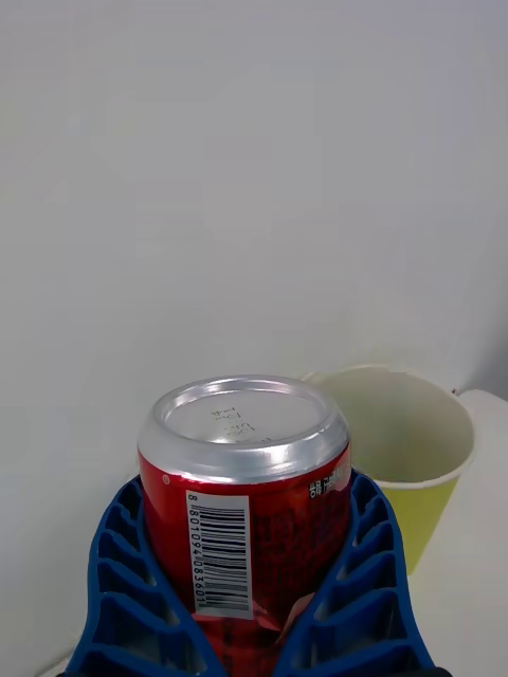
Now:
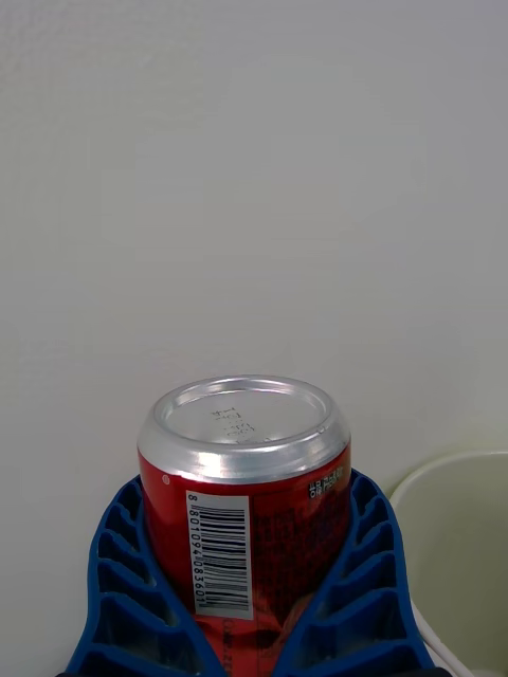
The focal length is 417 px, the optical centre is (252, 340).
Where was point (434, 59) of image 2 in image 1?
[328, 154]
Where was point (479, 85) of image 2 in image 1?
[356, 163]
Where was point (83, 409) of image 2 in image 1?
[149, 353]
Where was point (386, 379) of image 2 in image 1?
[300, 330]
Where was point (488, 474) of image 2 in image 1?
[356, 381]
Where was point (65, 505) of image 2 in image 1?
[141, 397]
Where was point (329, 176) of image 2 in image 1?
[268, 226]
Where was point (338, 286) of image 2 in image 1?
[272, 283]
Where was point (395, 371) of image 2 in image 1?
[304, 326]
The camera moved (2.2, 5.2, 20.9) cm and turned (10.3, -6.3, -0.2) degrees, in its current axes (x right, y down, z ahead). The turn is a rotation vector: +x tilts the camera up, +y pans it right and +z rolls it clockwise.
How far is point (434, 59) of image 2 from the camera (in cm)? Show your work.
In image 1: (328, 154)
Lens distortion: small
Corrected for the turn = (328, 154) rotated by (-10.3, 6.3, 0.2) degrees = (371, 235)
Disparity in y = 235 − 59 = 176 px
Pixels from centre = 235 − 340 = -105 px
Depth = (focal length × move down − pixels from centre × move ahead) / disparity = (417 × 5.2 − (-105) × 20.9) / 176 = (2168.4 − (-2194.5)) / 176 = 4362.9 / 176 = 24.8 cm
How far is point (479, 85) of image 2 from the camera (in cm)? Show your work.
In image 1: (356, 163)
Lens distortion: small
Corrected for the turn = (356, 163) rotated by (-10.3, 6.3, 0.2) degrees = (399, 242)
Disparity in y = 242 − 85 = 157 px
Pixels from centre = 242 − 340 = -98 px
Depth = (focal length × move down − pixels from centre × move ahead) / disparity = (417 × 5.2 − (-98) × 20.9) / 157 = (2168.4 − (-2048.2)) / 157 = 4216.6 / 157 = 26.9 cm
